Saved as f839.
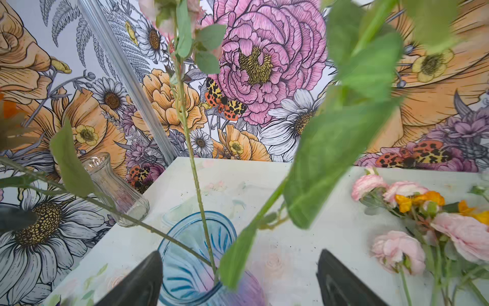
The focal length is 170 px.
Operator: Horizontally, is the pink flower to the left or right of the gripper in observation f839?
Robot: right
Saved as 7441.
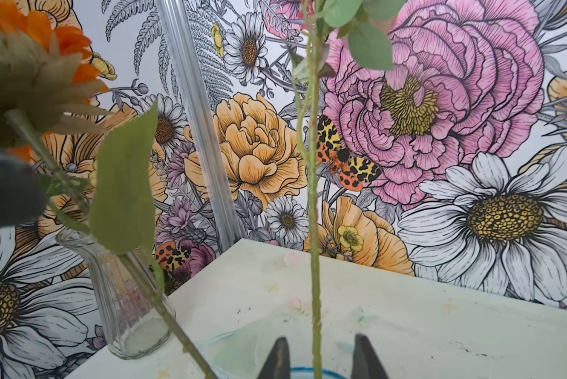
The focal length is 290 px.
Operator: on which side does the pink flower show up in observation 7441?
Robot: right
